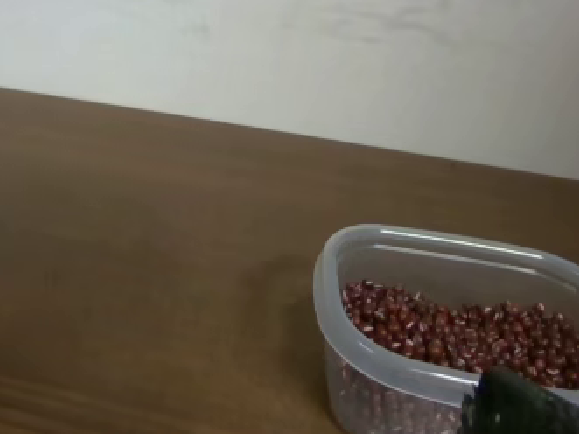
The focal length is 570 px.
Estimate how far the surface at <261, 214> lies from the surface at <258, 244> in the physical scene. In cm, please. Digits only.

4.5

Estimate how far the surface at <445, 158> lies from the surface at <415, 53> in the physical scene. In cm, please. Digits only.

12.4

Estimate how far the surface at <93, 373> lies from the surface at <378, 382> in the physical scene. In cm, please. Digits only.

15.2

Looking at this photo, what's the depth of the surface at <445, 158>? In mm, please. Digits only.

645

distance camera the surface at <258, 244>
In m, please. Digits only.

0.439

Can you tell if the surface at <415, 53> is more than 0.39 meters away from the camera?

yes

